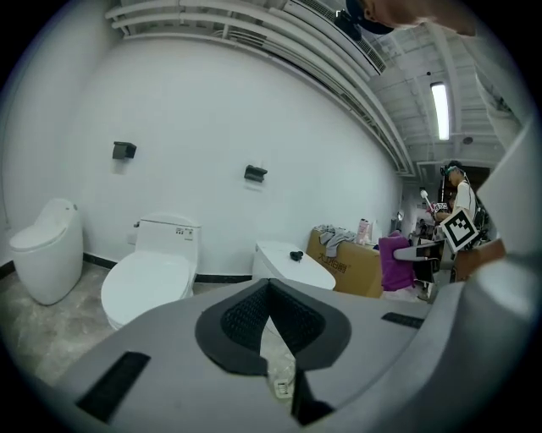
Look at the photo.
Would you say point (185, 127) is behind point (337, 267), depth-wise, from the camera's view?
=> No
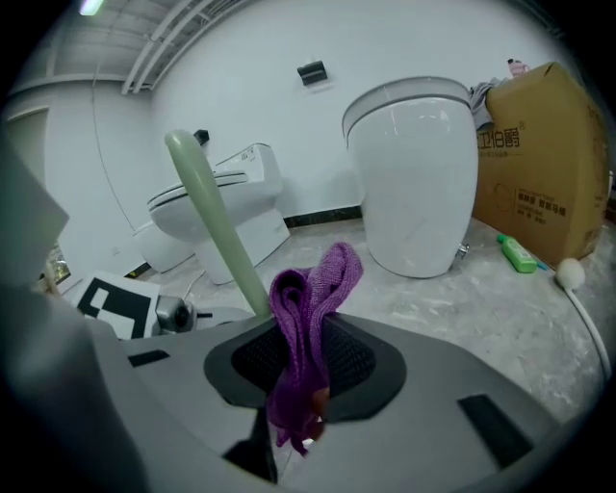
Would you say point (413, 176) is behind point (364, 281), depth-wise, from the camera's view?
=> No
